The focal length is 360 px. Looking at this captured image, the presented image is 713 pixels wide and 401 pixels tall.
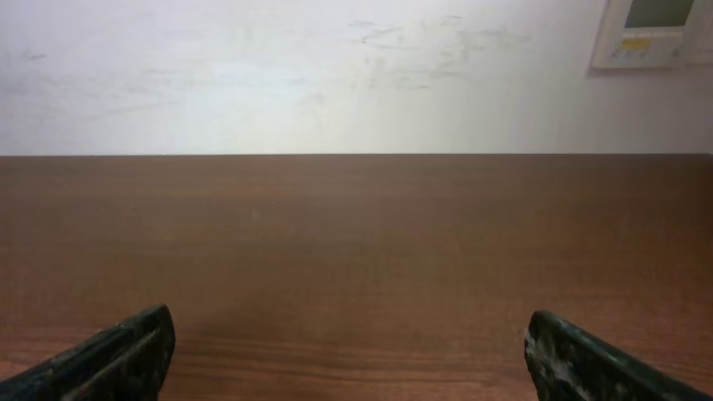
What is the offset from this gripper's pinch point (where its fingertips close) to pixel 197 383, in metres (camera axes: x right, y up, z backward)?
(-0.115, -0.102, -0.170)

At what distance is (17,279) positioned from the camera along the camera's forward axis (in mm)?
371

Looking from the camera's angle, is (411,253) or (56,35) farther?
(56,35)

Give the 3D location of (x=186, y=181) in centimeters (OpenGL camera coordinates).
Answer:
(-25.7, 2.8, -55.6)

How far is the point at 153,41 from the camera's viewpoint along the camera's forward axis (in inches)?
21.80

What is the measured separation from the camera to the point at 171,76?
0.58 metres

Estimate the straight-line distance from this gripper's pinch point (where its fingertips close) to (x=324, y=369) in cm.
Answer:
20.3

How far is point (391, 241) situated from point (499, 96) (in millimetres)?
322

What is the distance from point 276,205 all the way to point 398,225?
6.51 inches

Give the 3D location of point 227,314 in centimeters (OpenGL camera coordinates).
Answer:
(-11.3, -10.4, -32.3)

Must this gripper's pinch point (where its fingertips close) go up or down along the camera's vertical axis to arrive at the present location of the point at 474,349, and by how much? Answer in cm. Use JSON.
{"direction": "down", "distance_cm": 8.4}

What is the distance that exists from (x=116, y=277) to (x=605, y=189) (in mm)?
620

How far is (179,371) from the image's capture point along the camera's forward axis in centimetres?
27.4

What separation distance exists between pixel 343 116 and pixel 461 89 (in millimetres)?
192

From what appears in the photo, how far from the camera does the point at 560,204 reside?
1.544 ft

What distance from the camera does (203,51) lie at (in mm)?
557

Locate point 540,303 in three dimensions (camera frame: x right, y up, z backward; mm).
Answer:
(169, -94, -324)

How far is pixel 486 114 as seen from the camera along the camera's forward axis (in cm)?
58.4

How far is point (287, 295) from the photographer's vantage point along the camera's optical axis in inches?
13.46

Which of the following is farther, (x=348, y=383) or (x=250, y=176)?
(x=250, y=176)

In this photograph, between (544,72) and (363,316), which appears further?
(544,72)

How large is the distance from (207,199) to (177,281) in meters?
0.17

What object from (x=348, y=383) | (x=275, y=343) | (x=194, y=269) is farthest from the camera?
(x=194, y=269)

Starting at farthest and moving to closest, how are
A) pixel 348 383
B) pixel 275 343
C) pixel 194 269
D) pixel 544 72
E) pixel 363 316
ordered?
1. pixel 544 72
2. pixel 194 269
3. pixel 363 316
4. pixel 275 343
5. pixel 348 383

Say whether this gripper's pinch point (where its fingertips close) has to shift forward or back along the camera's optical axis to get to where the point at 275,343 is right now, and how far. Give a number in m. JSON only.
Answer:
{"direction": "forward", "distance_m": 0.200}

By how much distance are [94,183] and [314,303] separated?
0.45 m

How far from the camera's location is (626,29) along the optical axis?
0.50m
